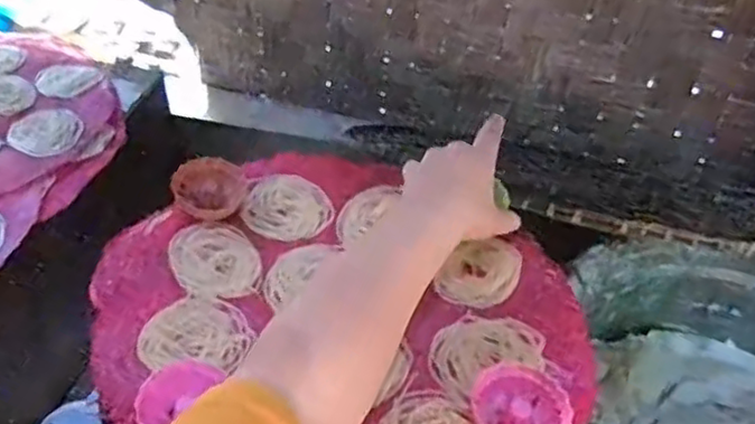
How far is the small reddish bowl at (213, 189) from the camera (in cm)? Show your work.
Edge pixels: (170, 189), (248, 189)
True size ≈ 6.7 cm
Size in the image = 248 - 170 = 78 px
Focal length ≈ 720 px
Depth = focal length * true size / size in the image = 720 * 6.7 / 78 = 61.8 cm
